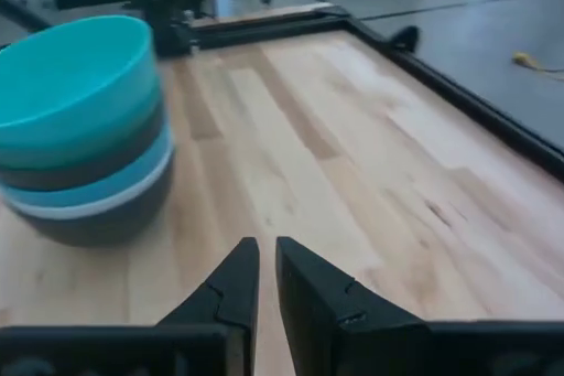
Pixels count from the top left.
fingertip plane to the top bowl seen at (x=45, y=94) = 220 mm.
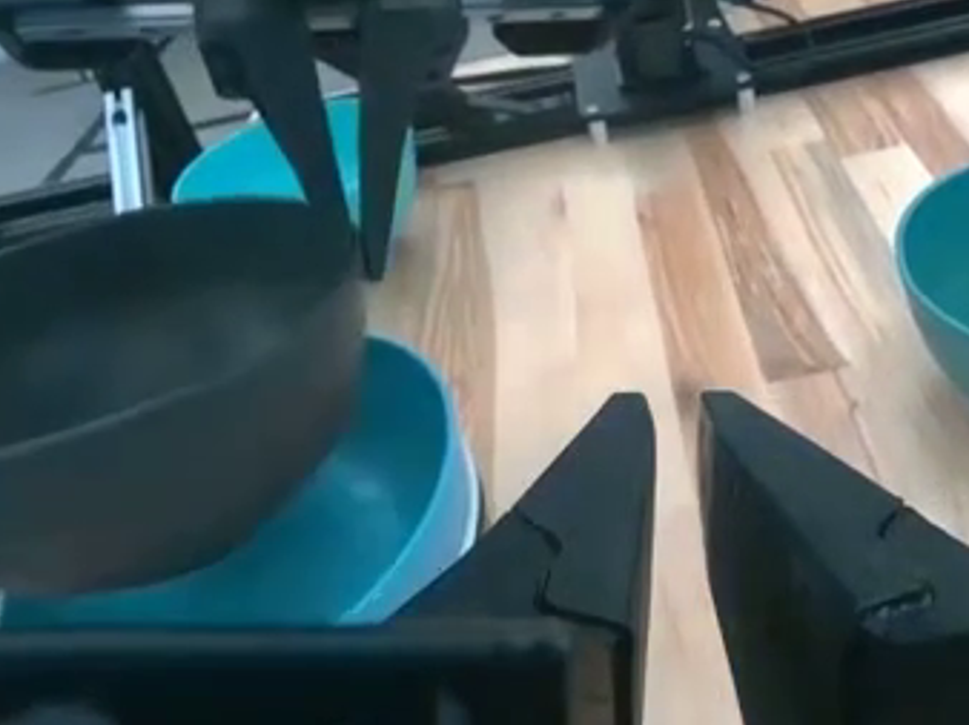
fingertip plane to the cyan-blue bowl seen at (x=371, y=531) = 192 mm.
